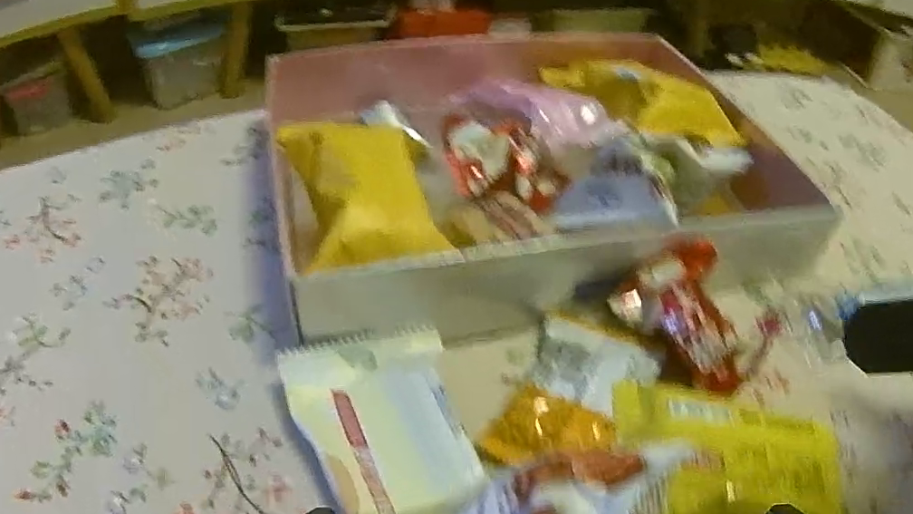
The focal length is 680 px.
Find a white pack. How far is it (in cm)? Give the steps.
Pixel: (371, 441)
Edge pixels: (320, 465), (454, 418)
Apparent size = √((454 − 320)² + (465 − 418)²) = 142 px
Physical size ≈ 4.9 cm
Distance from the camera = focal length × physical size / apparent size = 680 × 4.9 / 142 = 23.5 cm
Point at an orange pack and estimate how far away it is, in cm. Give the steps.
Pixel: (547, 428)
Edge pixels: (483, 430), (594, 411)
Apparent size = √((594 − 483)² + (430 − 411)²) = 113 px
Physical size ≈ 4.0 cm
Distance from the camera = focal length × physical size / apparent size = 680 × 4.0 / 113 = 24.1 cm
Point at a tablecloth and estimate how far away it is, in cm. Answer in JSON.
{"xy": [40, 362], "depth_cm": 23.3}
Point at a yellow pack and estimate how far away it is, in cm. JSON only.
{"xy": [745, 460], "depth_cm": 21.9}
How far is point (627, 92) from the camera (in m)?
0.353
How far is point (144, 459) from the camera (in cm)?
21.6
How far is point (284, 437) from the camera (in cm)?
23.4
